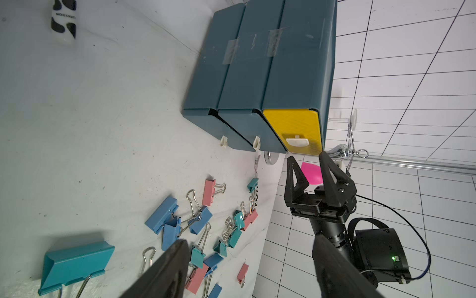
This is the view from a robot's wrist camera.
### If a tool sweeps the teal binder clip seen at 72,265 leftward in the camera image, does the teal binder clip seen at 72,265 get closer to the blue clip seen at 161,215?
no

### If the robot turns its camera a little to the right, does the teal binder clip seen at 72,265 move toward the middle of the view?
no

